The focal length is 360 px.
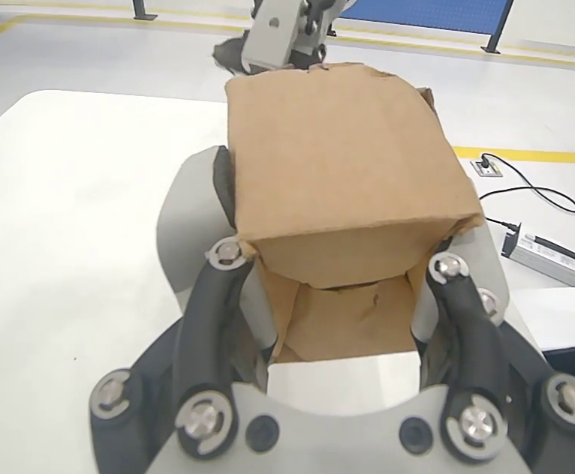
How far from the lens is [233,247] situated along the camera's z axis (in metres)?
0.094

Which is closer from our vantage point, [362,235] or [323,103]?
[362,235]

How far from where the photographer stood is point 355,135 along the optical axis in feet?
0.352

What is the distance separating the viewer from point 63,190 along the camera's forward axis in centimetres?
40.8

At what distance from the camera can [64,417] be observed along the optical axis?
25.8 centimetres

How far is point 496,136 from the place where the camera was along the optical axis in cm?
174.7

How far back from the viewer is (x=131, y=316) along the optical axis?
1.022 feet

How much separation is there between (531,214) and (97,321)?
5.005 ft

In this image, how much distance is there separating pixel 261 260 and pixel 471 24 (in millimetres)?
3435

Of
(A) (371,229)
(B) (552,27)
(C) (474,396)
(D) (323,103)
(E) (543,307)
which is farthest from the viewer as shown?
(B) (552,27)

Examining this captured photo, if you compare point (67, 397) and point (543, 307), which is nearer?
point (67, 397)

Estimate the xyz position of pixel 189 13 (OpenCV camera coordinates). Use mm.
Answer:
(-772, -1714, 2648)

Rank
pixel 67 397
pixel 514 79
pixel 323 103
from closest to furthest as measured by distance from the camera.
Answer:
pixel 323 103 → pixel 67 397 → pixel 514 79

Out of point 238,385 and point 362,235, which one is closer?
point 238,385

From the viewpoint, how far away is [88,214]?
1.269ft

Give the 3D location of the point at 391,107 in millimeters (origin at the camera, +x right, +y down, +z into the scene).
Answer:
(34, -43, 112)

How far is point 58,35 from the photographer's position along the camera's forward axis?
2358 mm

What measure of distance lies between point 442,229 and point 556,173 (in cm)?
191.5

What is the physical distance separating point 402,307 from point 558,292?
2.418 ft

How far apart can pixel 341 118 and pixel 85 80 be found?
224.2 centimetres

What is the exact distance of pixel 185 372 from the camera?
0.243 feet

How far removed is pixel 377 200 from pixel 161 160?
1.352 feet

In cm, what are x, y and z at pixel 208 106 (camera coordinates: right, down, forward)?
(-12.4, -20.2, 55.7)
